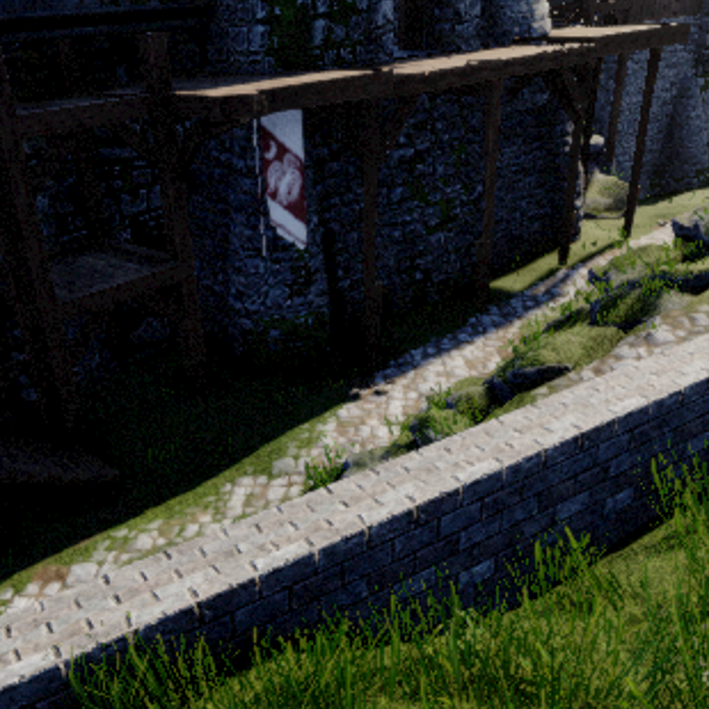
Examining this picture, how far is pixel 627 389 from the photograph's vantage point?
5932 mm

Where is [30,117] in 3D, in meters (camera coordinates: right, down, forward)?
(-5.08, -3.66, 11.15)

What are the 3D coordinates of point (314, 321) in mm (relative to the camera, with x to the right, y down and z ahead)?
(-1009, -708, 16858)

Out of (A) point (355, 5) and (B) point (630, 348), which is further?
(A) point (355, 5)

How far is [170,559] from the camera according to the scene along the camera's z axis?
410 cm

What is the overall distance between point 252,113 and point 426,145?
866cm

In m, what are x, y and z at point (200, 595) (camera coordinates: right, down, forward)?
(-0.85, 1.32, 3.82)

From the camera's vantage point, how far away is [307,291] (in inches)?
652

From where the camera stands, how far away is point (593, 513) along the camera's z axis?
19.2 ft

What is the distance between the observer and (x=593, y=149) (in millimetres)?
29541

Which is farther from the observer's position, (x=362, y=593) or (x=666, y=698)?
(x=362, y=593)

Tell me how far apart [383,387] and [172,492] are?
16.2 ft

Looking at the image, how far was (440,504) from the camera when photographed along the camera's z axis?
15.4 ft

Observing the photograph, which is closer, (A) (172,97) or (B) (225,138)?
(A) (172,97)

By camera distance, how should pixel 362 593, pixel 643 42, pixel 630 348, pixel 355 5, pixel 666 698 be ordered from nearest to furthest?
pixel 666 698 < pixel 362 593 < pixel 630 348 < pixel 355 5 < pixel 643 42

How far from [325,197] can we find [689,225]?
7891mm

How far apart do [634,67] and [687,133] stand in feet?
18.8

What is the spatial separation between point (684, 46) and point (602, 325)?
2911 cm

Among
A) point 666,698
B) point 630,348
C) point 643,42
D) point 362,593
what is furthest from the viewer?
point 643,42

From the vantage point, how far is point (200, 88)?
13.6 metres

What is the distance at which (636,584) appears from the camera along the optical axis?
4.57 m

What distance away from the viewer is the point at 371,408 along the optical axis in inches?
570

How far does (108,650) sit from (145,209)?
1519cm
